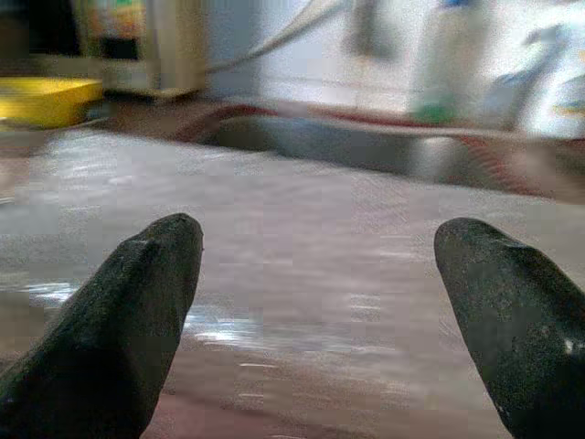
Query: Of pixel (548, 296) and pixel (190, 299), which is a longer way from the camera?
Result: pixel (190, 299)
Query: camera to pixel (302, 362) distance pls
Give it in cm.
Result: 16.6 centimeters
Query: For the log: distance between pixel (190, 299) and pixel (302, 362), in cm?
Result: 9.0 centimeters
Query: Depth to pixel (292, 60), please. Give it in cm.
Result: 65.4 centimeters
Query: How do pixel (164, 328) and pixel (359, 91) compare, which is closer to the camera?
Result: pixel (164, 328)
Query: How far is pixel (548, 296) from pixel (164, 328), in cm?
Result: 7.2 centimeters
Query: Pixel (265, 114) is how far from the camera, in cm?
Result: 62.1 centimeters
